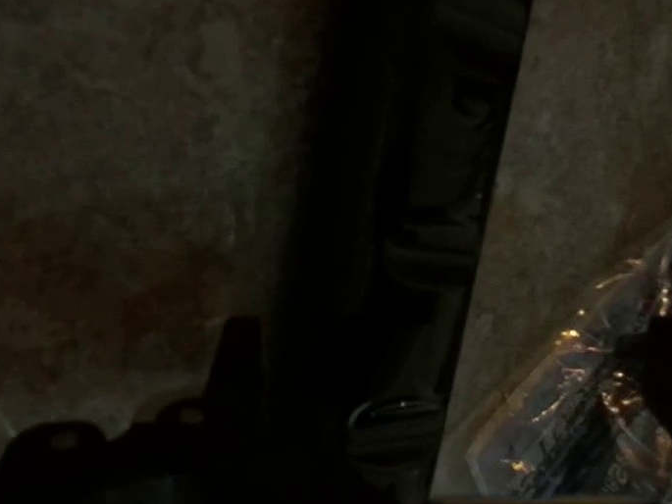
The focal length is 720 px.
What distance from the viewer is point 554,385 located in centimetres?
24.4

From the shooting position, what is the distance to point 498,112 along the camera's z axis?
0.568ft

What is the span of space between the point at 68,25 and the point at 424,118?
7.6cm

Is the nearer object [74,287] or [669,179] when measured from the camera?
[74,287]

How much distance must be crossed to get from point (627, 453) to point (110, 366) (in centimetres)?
17.7

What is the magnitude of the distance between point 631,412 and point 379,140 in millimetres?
146

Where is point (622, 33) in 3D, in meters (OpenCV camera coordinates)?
(0.096, -0.074, 0.243)

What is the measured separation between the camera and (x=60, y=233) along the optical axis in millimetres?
140

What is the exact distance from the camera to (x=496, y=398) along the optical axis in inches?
9.38

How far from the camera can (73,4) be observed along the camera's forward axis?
13.2 cm

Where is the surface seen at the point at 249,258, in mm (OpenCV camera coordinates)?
(-20, 1, 169)

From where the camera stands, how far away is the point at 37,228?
5.39 inches

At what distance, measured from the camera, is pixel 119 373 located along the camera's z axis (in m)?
0.15

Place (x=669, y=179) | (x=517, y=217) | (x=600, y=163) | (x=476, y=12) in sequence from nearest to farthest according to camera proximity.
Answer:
(x=476, y=12)
(x=517, y=217)
(x=600, y=163)
(x=669, y=179)

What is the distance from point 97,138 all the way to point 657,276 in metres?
0.21

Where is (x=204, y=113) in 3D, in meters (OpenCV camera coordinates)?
(-0.028, -0.030, 0.154)

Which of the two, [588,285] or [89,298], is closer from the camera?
[89,298]

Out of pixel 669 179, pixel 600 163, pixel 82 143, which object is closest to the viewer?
pixel 82 143

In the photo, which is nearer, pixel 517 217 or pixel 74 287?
pixel 74 287

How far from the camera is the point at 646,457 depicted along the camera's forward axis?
0.787ft

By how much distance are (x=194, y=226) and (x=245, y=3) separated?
5.0 centimetres

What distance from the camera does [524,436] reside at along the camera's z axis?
0.24m

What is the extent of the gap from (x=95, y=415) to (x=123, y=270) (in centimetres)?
3.2
